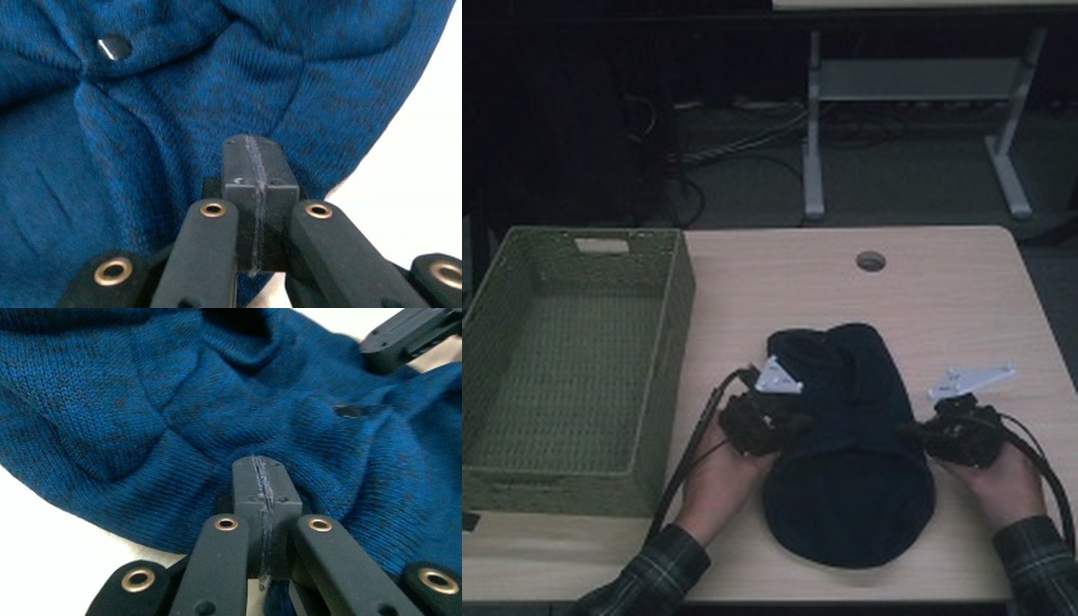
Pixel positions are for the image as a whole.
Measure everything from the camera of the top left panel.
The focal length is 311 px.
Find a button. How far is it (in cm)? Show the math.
Pixel: (113, 46)
Endpoints: (102, 50), (131, 46)
Span in the image = sqrt((131 - 102)^2 + (50 - 46)^2) = 29 px
Real span ≈ 1.4 cm
Distance from the camera = focal length * real span / span in the image = 311 * 1.4 / 29 = 15.0 cm
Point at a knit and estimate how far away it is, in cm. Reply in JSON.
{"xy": [56, 180], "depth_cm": 13.2}
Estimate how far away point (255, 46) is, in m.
0.152
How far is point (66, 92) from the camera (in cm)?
16.7
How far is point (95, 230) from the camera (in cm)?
11.4
